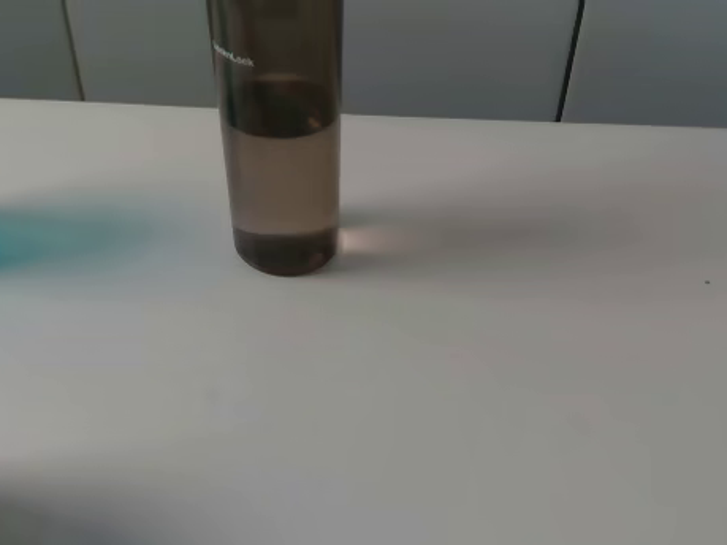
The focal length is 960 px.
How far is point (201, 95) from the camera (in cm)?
79.5
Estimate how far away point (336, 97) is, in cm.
48.9
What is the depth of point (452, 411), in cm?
48.0
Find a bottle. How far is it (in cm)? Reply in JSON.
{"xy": [277, 48], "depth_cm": 44.3}
